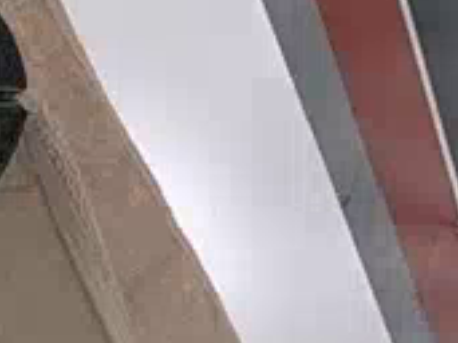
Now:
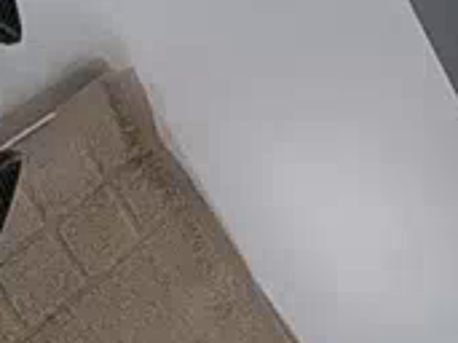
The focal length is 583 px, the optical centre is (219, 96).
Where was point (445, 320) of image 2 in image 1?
[276, 243]
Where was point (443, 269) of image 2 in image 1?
[276, 205]
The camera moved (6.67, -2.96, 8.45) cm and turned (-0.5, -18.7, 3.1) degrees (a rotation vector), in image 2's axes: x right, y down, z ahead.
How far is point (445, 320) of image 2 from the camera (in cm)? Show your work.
Same point in image 1: (276, 243)
Lens distortion: small
With the camera's turn undone = (276, 243) rotated by (0.5, 18.7, -3.1) degrees = (490, 242)
Parallax in y = 242 - 320 = -78 px
Pixels from centre = 242 - 96 = 146 px
Depth = (focal length × move down - pixels from centre × move ahead) / parallax = (583 × (-2.96) - 146 × 8.45) / (-78) = (-1725.68 - 1233.7) / (-78) = -2959.38 / (-78) = 37.9 cm
